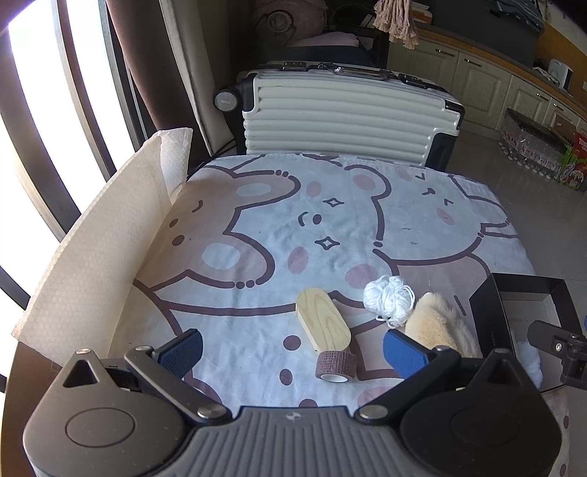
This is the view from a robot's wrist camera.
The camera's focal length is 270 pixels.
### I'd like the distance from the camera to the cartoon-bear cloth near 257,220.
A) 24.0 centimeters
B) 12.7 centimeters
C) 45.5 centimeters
C)

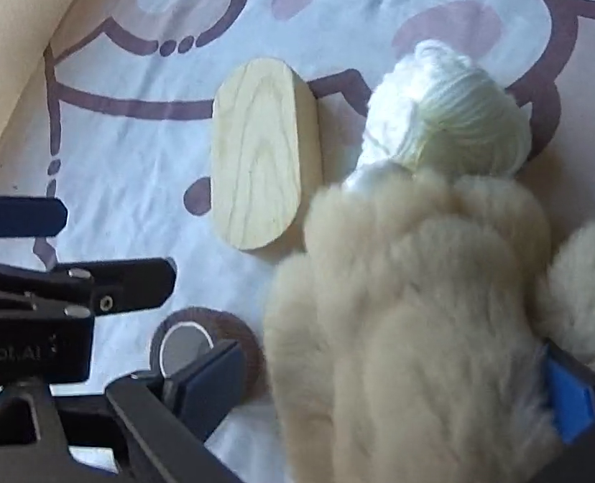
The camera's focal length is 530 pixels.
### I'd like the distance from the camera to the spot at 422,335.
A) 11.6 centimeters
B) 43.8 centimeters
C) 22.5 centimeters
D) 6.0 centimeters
A)

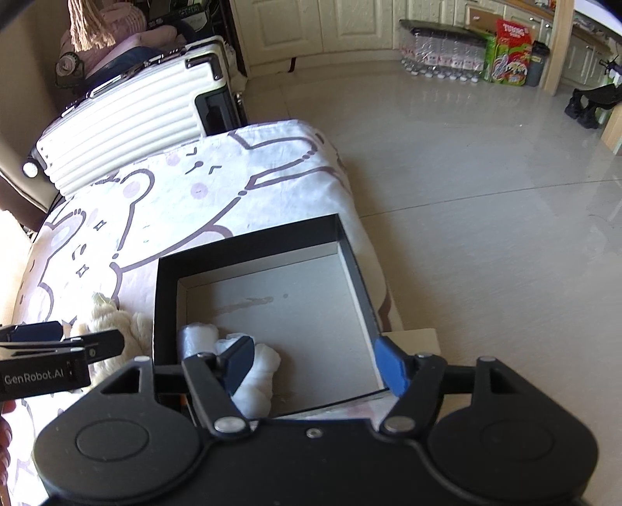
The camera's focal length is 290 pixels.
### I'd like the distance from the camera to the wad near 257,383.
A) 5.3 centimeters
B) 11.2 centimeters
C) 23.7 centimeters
C)

